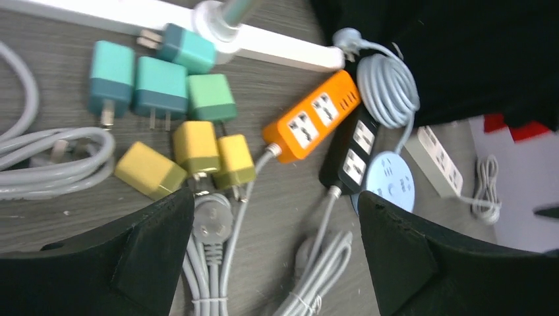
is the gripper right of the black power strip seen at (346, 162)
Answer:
no
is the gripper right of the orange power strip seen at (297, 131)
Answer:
no
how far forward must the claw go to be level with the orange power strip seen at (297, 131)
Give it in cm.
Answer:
~14.3 centimeters
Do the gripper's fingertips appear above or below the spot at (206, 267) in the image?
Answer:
above
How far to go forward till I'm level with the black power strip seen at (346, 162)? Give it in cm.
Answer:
~14.0 centimeters
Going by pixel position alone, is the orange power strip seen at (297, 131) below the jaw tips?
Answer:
no
